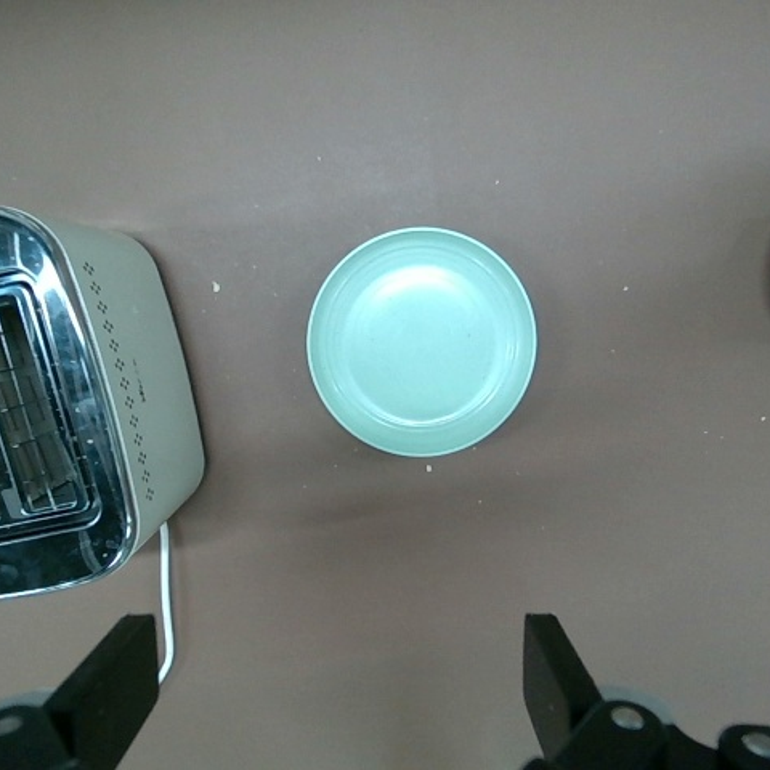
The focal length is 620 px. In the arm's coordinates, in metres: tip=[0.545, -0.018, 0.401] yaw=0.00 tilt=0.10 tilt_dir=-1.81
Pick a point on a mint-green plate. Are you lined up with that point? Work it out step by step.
Mint-green plate: pixel (421, 337)
Where the gripper would land: (380, 380)
Offset right in the image ≈ 0.036 m
Offset up in the image ≈ 0.037 m
Image right, in the arm's axes = (cos(yaw), sin(yaw)) = (cos(0.00), sin(0.00)) = (1.000, 0.000)
Image up, in the arm's axes = (-sin(yaw), cos(yaw)) = (0.000, 1.000)
Move = offset right * image right + offset up * image up = 0.036 * (1.000, 0.000) + 0.037 * (0.000, 1.000) = (0.036, 0.037) m
Goal = tip + move = (0.545, -0.018) + (0.036, 0.037) = (0.581, 0.019) m
Distance to move = sqrt(0.036^2 + 0.037^2) = 0.052 m
Lined up (within 0.02 m)? 0.052 >= 0.02, so no
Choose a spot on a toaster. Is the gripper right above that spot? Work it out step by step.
Toaster: pixel (47, 308)
Where the gripper would land: (380, 380)
Offset right in the image ≈ -0.197 m
Offset up in the image ≈ 0.076 m
Image right, in the arm's axes = (cos(yaw), sin(yaw)) = (cos(0.00), sin(0.00)) = (1.000, 0.000)
Image up, in the arm's axes = (-sin(yaw), cos(yaw)) = (0.000, 1.000)
Move = offset right * image right + offset up * image up = -0.197 * (1.000, 0.000) + 0.076 * (0.000, 1.000) = (-0.197, 0.076) m
Goal = tip + move = (0.545, -0.018) + (-0.197, 0.076) = (0.348, 0.058) m
Distance to move = sqrt((-0.197)^2 + 0.076^2) = 0.211 m
Lined up (within 0.02 m)? 0.211 >= 0.02, so no
